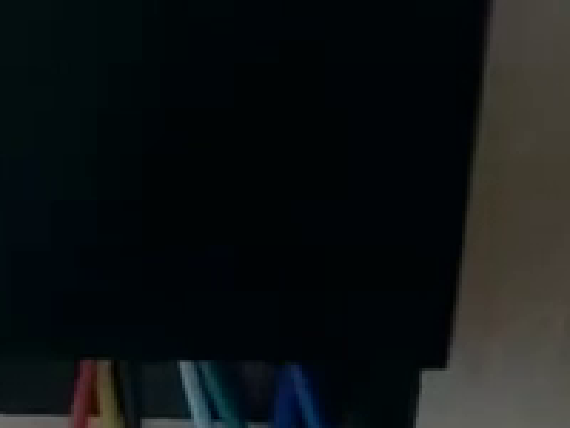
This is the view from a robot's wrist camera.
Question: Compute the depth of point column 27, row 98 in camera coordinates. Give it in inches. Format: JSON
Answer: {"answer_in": 2.8}

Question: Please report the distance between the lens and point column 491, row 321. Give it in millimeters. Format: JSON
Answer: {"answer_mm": 122}

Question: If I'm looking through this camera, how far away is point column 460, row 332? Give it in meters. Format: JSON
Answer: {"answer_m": 0.122}

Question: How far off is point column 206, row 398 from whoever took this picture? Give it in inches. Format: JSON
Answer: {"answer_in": 4.6}

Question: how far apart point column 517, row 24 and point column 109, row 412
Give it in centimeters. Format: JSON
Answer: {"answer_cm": 6.6}

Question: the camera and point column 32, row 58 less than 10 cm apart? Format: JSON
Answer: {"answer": true}

